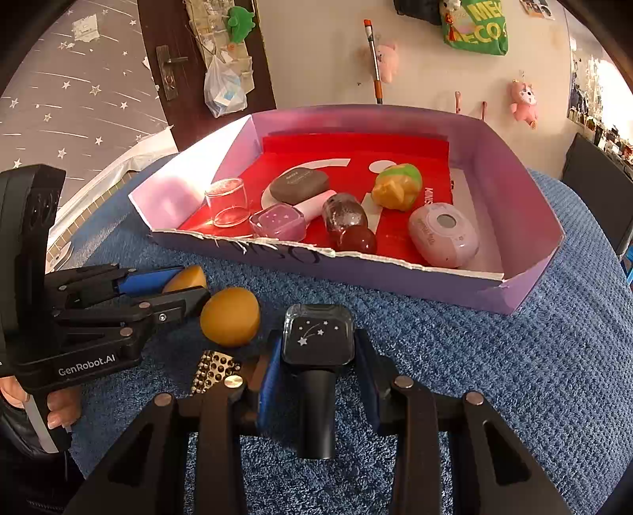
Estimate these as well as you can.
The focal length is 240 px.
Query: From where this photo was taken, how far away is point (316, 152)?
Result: ~0.294 m
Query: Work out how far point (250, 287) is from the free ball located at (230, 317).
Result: ~0.035 m
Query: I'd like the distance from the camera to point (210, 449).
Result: ~0.046 m
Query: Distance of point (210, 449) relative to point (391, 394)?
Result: ~0.060 m
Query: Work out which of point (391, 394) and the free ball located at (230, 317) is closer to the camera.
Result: Point (391, 394)
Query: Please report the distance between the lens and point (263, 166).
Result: ~0.294 m
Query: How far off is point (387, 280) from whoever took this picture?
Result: ~0.130 m
